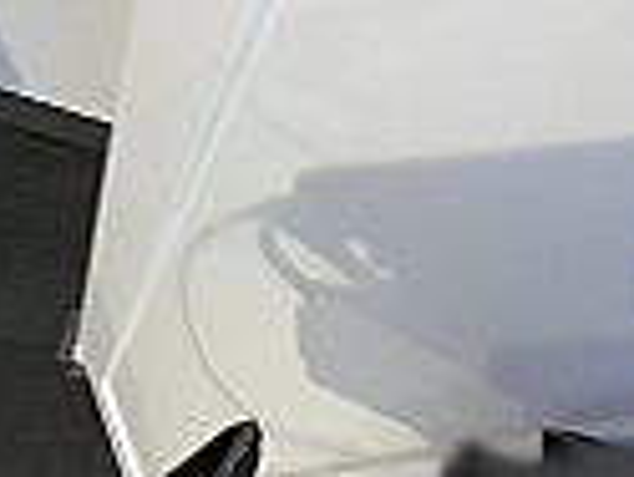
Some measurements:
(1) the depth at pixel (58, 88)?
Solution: About 40.0 inches
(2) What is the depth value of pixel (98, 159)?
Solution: About 44.8 inches
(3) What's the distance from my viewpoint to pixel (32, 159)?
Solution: About 41.5 inches
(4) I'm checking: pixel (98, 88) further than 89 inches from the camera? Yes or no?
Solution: No
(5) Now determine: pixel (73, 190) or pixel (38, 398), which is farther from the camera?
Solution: Pixel (73, 190)
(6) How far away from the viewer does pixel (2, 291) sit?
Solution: About 34.8 inches
